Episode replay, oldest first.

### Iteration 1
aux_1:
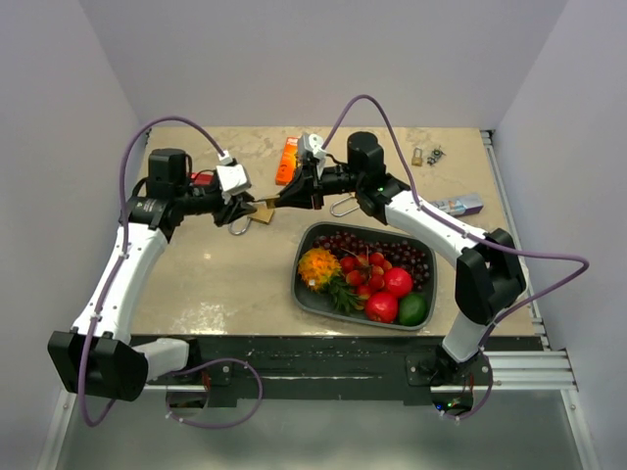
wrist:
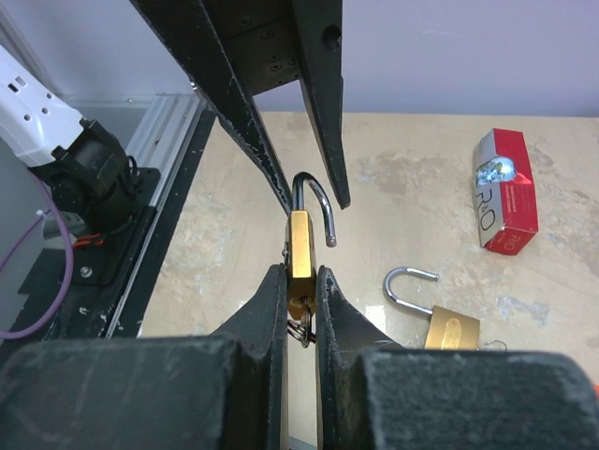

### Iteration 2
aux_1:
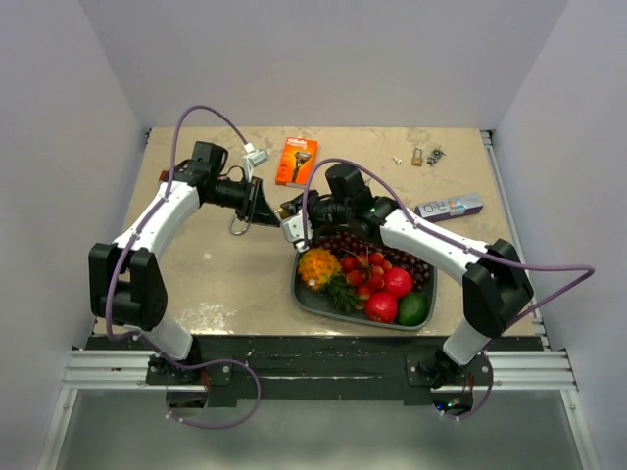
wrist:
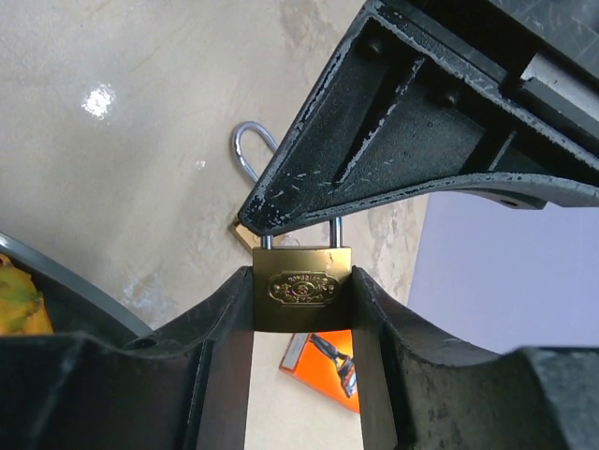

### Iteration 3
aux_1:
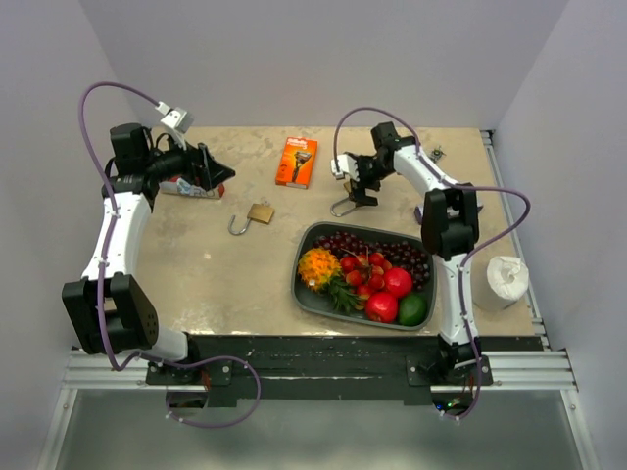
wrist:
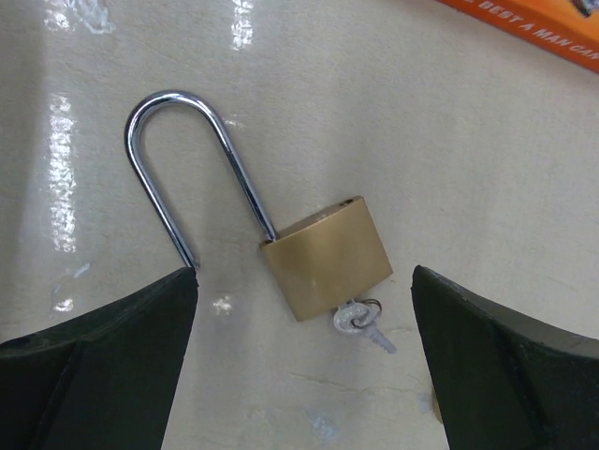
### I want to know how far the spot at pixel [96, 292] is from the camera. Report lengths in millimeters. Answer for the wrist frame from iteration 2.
Around 211 millimetres.

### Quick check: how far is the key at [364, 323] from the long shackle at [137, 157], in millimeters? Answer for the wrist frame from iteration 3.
roughly 142 millimetres

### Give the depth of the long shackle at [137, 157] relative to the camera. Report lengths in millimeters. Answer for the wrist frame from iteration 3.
It's roughly 165 millimetres from the lens.

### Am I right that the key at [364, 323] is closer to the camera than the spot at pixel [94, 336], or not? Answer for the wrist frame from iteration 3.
no

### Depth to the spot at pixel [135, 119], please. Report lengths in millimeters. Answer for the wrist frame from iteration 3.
Approximately 161 millimetres.

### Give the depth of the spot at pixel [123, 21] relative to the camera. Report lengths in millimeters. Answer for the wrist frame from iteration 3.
154 millimetres.

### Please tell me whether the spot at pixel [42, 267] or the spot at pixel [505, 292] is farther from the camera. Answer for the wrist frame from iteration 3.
the spot at pixel [505, 292]

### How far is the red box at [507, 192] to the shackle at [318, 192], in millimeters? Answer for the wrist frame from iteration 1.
Approximately 374 millimetres.

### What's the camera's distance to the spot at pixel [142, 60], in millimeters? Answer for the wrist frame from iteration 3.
Its depth is about 159 millimetres.

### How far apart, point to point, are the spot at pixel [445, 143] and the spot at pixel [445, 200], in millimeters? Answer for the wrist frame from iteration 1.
roughly 117 millimetres

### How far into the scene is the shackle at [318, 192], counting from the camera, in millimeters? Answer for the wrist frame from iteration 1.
About 176 millimetres.

